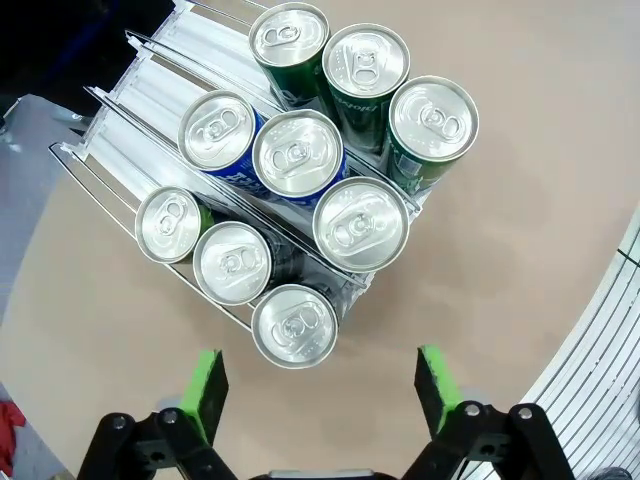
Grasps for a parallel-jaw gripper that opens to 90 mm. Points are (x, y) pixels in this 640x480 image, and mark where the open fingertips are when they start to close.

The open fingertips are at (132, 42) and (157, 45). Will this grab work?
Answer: Yes

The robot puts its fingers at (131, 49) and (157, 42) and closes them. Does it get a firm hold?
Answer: Yes

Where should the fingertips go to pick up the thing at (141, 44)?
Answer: [[121, 56], [168, 33]]

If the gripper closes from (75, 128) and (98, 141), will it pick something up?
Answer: Yes

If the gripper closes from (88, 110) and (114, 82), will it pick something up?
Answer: Yes

